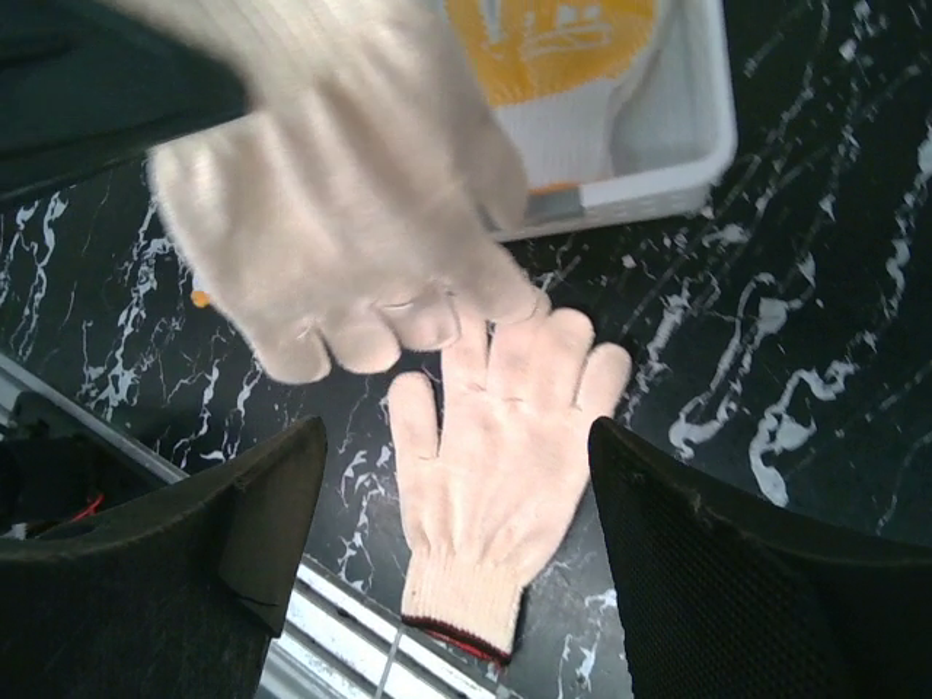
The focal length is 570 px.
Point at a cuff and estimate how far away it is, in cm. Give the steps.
Location: (468, 600)
Edge pixels: (453, 641), (468, 561)
Apparent span = sqrt((468 - 453)**2 + (641 - 561)**2) = 81 px
Physical span ~ 4.6 cm
Depth = focal length * physical span / apparent span = 570 * 4.6 / 81 = 32.4 cm
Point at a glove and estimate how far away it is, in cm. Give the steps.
Location: (490, 491)
Edge pixels: (411, 622), (543, 302)
Apparent span = sqrt((543 - 411)**2 + (622 - 302)**2) = 346 px
Physical span ~ 21.0 cm
Depth = focal length * physical span / apparent span = 570 * 21.0 / 346 = 34.6 cm
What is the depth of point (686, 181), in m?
0.239
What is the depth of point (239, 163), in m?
0.146
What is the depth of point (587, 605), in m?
0.319
